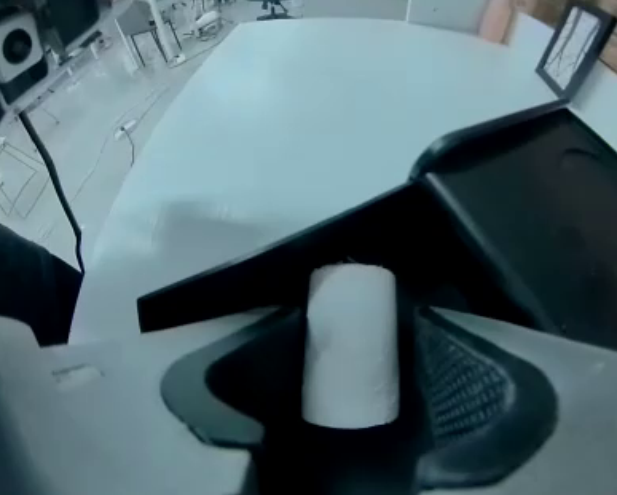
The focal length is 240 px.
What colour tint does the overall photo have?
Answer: A cool blue-green tint
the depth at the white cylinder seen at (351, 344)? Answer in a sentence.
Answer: It's about 9.6 cm away.
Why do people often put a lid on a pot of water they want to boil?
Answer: The lid traps heat so the water boils faster.
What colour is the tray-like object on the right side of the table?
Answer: Black
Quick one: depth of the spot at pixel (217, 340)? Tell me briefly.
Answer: Roughly 7.0 cm from the viewpoint.
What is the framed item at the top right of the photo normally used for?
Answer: Displaying a picture
